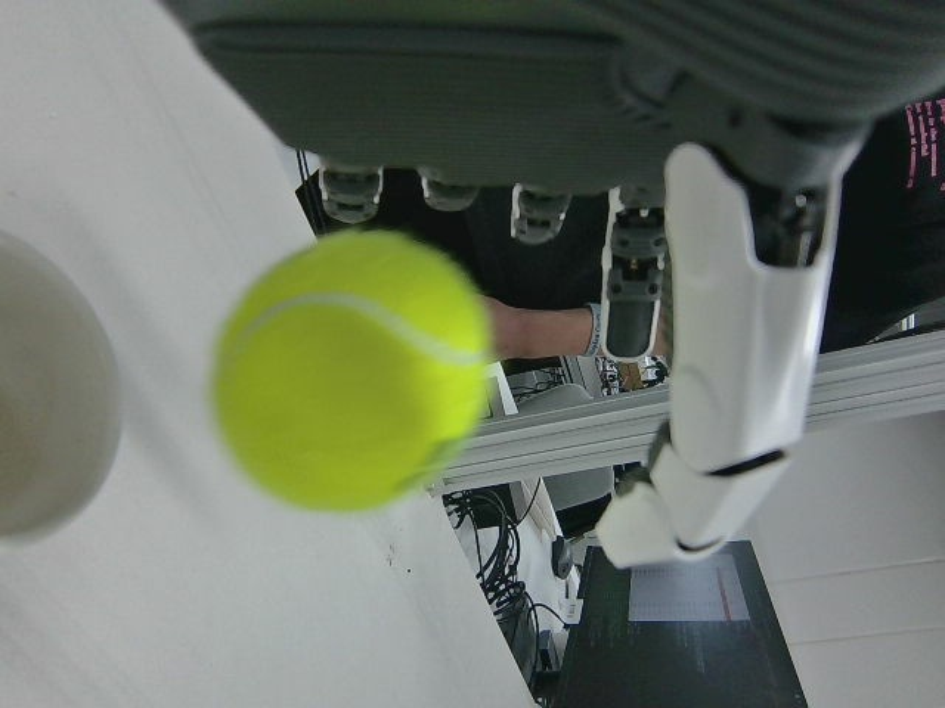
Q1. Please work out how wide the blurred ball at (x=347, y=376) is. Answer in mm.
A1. about 57 mm

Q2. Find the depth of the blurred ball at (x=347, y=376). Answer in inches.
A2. about 5.2 in

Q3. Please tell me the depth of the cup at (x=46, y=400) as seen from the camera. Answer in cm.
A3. about 24.9 cm

